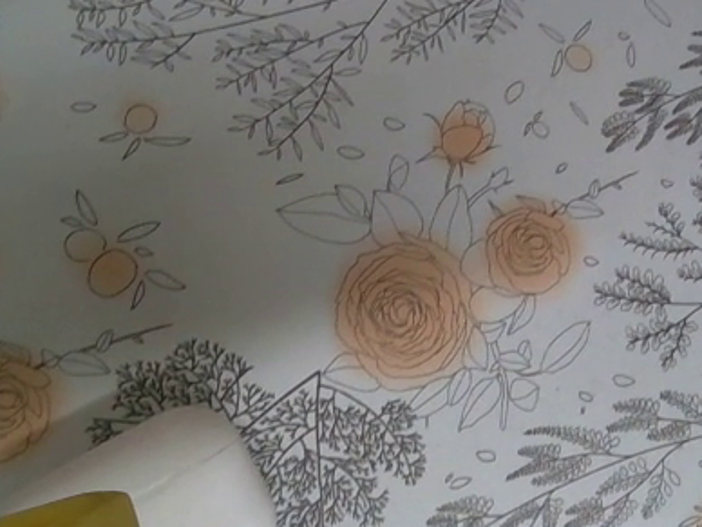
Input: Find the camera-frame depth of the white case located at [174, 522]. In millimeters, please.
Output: 166 millimetres
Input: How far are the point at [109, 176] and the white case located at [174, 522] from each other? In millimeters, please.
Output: 90 millimetres
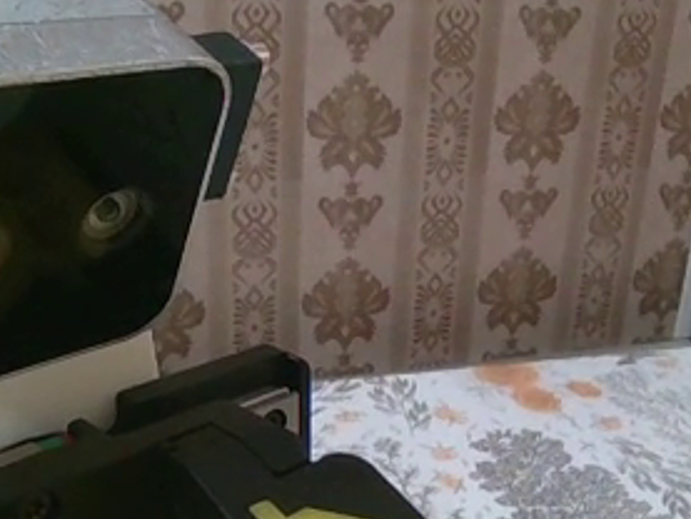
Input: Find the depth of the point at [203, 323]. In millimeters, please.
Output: 712 millimetres
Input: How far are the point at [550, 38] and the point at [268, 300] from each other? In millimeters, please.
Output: 279 millimetres
